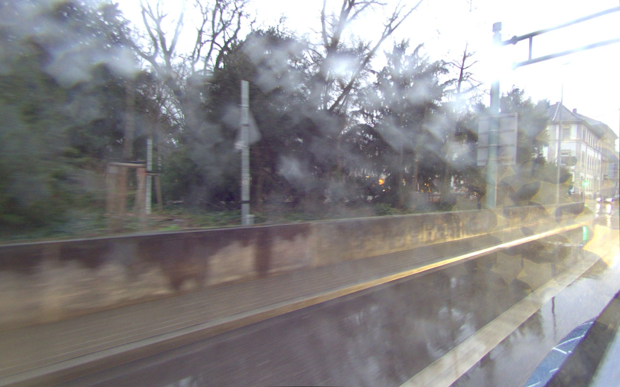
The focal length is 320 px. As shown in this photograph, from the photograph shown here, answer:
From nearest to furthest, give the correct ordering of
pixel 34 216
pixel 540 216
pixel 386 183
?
pixel 34 216 → pixel 540 216 → pixel 386 183

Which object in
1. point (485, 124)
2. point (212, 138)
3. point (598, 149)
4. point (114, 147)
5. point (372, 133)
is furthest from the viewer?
point (598, 149)

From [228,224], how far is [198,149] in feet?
14.6

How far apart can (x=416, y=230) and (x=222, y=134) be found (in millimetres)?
5801

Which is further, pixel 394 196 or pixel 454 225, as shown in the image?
pixel 394 196

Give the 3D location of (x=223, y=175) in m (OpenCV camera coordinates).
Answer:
(-2.36, -0.40, 9.19)

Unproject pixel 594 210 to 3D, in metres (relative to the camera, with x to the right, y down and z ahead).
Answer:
(20.45, 1.42, 22.76)

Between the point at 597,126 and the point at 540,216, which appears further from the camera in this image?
the point at 597,126

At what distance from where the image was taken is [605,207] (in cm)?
2557

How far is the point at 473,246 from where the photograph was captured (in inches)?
314

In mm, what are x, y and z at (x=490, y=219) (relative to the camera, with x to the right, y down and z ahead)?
(6068, 937, 10521)

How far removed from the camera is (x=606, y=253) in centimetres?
784

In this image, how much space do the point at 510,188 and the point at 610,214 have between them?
11.9 meters

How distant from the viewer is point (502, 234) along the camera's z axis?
394 inches

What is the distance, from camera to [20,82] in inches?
224

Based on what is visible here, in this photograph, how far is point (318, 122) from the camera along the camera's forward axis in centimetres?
954

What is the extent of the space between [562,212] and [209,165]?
17962mm

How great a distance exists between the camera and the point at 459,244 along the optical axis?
8.30m

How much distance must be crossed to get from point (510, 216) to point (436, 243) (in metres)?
5.53

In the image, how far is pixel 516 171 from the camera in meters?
18.0

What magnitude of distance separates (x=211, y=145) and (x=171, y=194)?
408 cm

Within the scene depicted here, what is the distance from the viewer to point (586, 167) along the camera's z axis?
50.7 m
